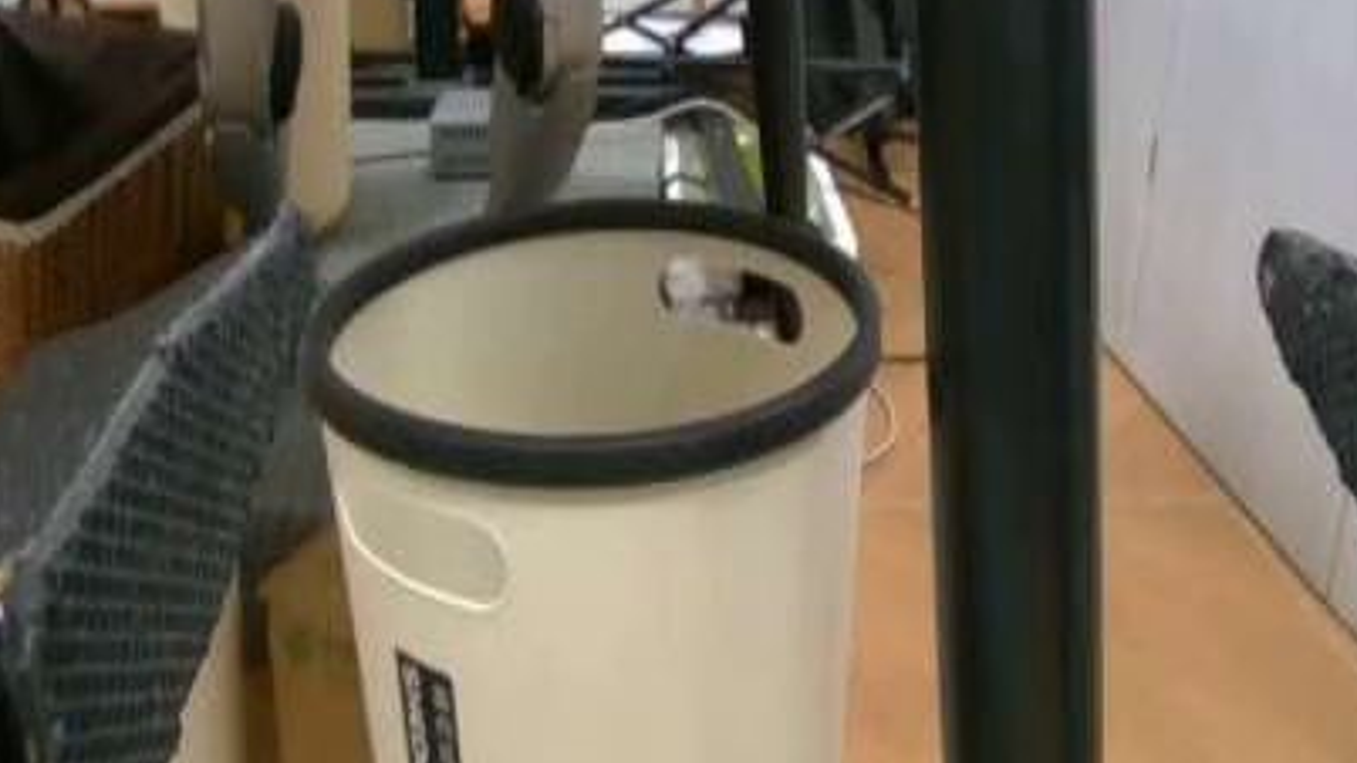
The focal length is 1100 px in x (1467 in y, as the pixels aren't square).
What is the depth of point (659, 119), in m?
1.899
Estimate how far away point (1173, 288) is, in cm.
128.2
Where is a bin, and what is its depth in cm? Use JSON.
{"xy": [511, 562], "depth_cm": 35.8}
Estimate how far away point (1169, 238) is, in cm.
128.9
